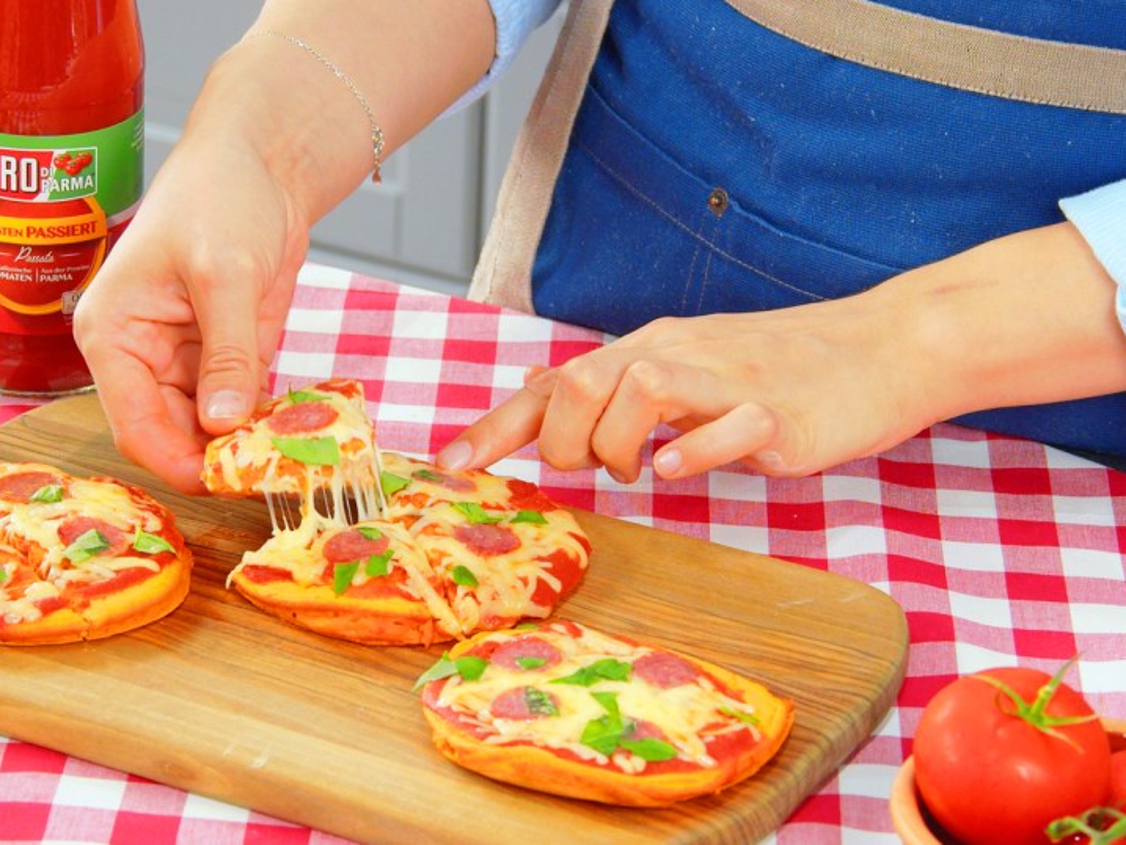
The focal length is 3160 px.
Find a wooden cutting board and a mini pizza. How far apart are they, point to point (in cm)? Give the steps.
Wooden cutting board: at (355, 696), depth ~ 105.7 cm
Mini pizza: at (597, 715), depth ~ 102.9 cm
Difference in the image plane ~ 7.9 cm
Depth difference = 105.7 - 102.9 = 2.8 cm
Total distance = sqrt(difference in the image plane**2 + depth difference**2) = sqrt(7.9**2 + 2.8**2) = 8.4 cm
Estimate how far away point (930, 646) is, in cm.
111.7
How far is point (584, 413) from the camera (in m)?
1.160
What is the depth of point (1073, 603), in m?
1.141
